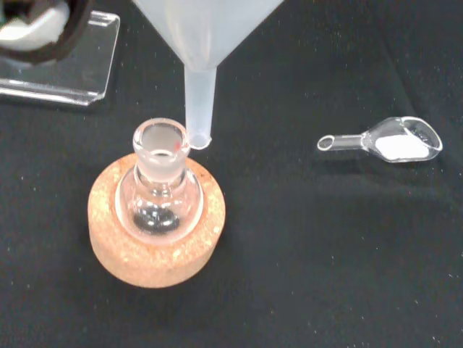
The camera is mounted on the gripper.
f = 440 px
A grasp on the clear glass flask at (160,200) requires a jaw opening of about 44 mm.
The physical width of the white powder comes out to 19 mm.
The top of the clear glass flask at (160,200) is 91 mm above the table.
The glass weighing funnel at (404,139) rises 24 mm from the table.
